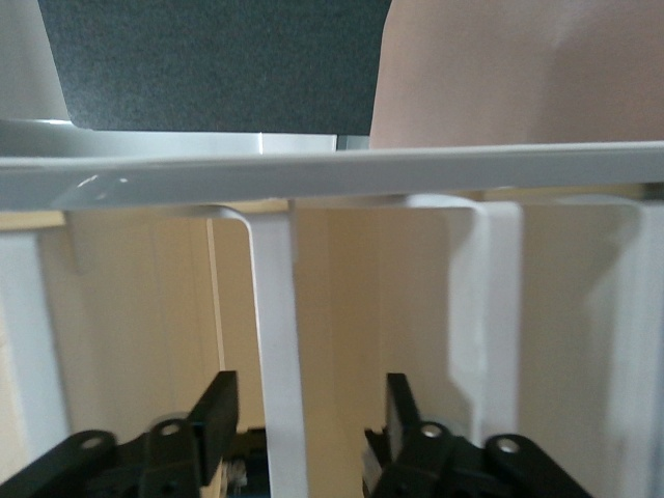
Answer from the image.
Q: Taking 10 cm as the threshold, is pixel (589, 40) beyond it from the camera? Return JSON.
A: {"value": true}
Q: Can you measure the drawer handle @ (277, 342) to pixel (101, 264), in cm? A rough figure will do. Return JSON.
A: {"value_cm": 7}
Q: How far is pixel (158, 325) from pixel (589, 40), in cm? A rough figure will do. Return JSON.
A: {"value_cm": 25}
Q: How much farther than the drawer handle @ (277, 342) is pixel (541, 227) from the camera, in cm? A rough figure will do. Return JSON.
A: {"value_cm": 5}
Q: Which is the more distant of pixel (531, 33) and pixel (101, 264)? Return JSON.
A: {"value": "pixel (531, 33)"}
Q: How far into the scene is pixel (158, 325), counting from the camera, in cm? A rough figure will do. Return JSON.
A: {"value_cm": 19}
